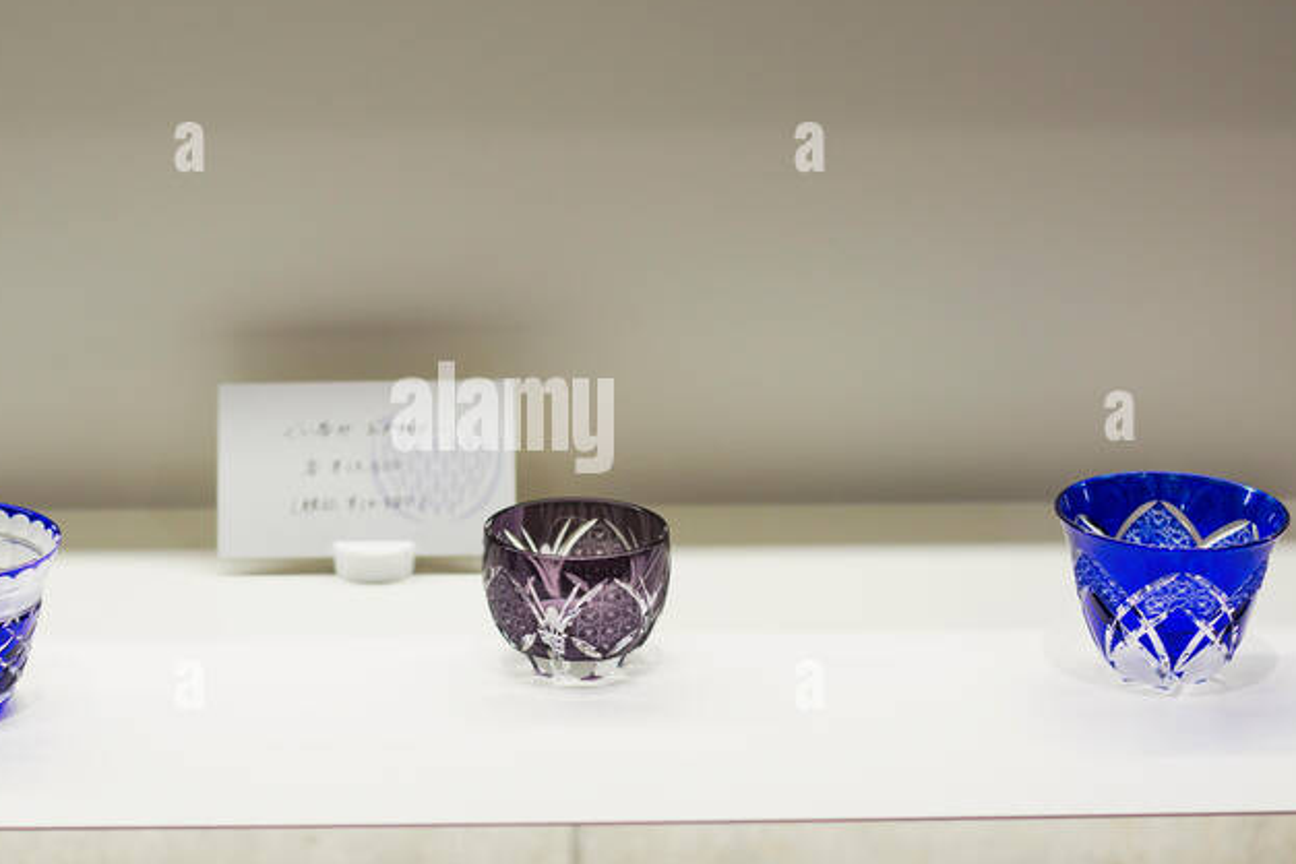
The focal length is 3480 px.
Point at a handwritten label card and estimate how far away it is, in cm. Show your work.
Location: (342, 476)
Endpoints: (218, 457), (511, 501)
Size in the image = √((511 − 218)² + (501 − 457)²) = 296 px
True size ≈ 9.5 cm
Depth = focal length × true size ÷ size in the image = 3480 × 9.5 ÷ 296 = 111.7 cm
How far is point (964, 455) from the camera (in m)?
1.17
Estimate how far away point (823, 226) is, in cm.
114.3
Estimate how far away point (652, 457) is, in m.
1.16
